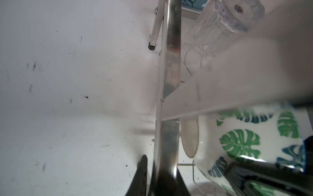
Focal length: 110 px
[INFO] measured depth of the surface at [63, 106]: 18.6cm.
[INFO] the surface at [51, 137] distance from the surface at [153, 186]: 19.7cm.
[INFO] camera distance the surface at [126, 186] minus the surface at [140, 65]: -5.4cm.
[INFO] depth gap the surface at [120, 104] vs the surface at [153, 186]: 14.4cm.
